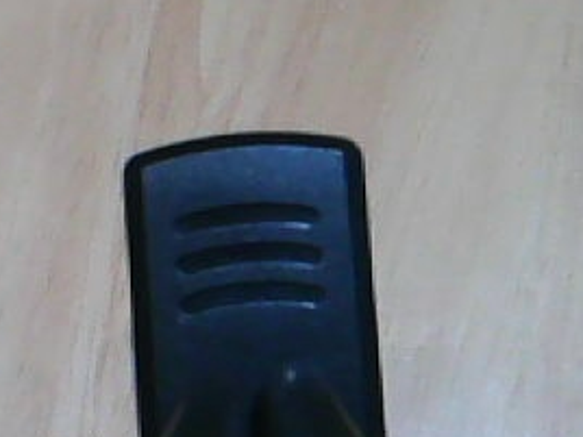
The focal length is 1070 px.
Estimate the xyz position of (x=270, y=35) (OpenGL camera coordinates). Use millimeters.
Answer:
(-5, 44, -256)

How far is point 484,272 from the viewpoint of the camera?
0.230 meters

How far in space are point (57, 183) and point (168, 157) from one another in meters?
0.107

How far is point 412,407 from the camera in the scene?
0.219 metres

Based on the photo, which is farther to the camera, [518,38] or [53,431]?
[518,38]

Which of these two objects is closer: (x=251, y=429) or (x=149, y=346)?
(x=251, y=429)

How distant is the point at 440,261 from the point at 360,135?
0.035 meters

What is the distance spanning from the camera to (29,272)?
0.233 metres

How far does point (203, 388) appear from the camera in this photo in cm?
10.8

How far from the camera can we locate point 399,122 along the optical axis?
246mm

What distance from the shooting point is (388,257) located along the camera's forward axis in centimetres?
23.2

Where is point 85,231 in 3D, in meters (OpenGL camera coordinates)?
(-0.046, -0.003, -0.237)

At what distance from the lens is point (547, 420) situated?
21.7cm

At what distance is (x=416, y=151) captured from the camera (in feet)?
0.795

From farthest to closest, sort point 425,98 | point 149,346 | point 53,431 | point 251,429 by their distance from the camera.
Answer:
point 425,98 > point 53,431 > point 149,346 > point 251,429

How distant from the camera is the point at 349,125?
0.246 m

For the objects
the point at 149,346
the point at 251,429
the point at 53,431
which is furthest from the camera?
the point at 53,431

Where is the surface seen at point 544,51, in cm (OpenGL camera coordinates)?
(5.9, 3.9, -25.2)

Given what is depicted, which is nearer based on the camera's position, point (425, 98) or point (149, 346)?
point (149, 346)

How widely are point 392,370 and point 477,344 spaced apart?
18mm

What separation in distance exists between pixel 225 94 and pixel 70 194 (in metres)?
0.043

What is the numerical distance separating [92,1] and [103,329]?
8.5cm

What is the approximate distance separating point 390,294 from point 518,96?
57 millimetres
